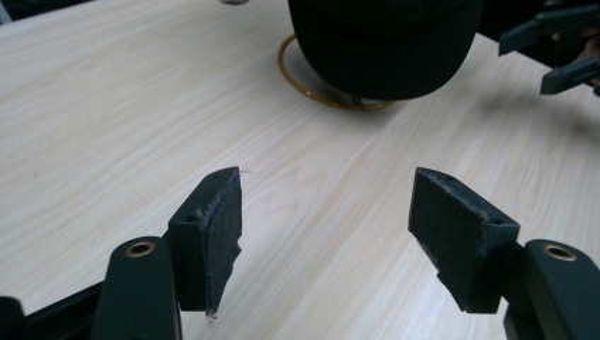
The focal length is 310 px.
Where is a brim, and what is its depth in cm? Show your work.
Pixel: (388, 60)
Opposite edges: (302, 50), (467, 50)
Size in the image = 467 - 302 = 165 px
Real size ≈ 14.6 cm
Distance from the camera = focal length × real size / size in the image = 310 × 14.6 / 165 = 27.4 cm
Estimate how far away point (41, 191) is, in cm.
22.1
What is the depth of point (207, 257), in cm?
7.0
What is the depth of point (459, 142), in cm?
33.0
